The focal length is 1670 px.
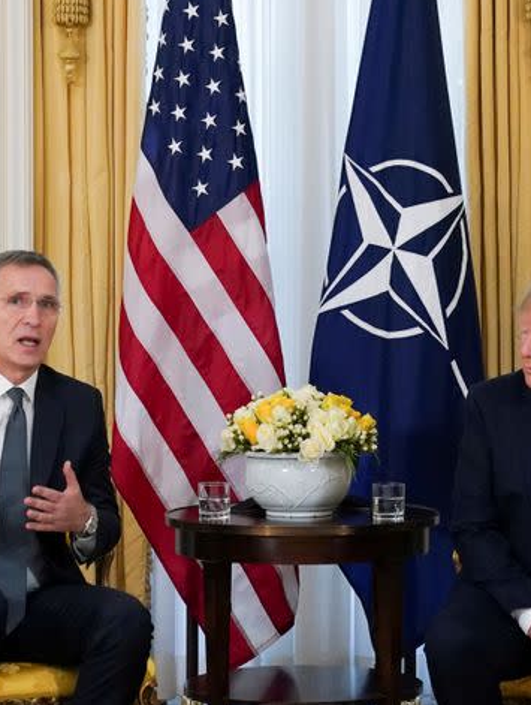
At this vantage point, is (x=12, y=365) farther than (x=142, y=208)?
No

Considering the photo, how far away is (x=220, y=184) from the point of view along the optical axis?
16.6 feet

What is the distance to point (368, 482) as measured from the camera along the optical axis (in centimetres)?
496

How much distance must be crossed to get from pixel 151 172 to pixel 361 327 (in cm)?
79

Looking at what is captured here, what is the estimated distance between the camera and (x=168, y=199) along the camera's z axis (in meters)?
5.05

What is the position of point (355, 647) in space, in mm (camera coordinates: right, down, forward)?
(304, 995, 5693)

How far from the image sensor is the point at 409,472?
5010 millimetres

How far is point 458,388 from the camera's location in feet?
16.5

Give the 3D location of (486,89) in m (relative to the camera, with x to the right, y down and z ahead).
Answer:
(0.74, -0.88, 5.55)

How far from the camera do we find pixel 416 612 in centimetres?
500

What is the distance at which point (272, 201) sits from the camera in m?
5.69

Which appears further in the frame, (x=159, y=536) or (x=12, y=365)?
(x=159, y=536)

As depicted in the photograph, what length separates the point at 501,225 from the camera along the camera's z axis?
5.58 meters

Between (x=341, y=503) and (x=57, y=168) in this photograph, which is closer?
(x=341, y=503)

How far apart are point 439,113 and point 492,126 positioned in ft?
1.79

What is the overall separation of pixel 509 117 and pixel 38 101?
1583 mm

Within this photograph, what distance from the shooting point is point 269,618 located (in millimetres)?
5048

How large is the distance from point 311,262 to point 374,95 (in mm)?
784

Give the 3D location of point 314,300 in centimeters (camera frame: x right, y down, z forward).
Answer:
(17, -18, 569)

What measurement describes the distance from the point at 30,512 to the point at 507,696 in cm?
118

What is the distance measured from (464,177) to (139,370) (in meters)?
1.40
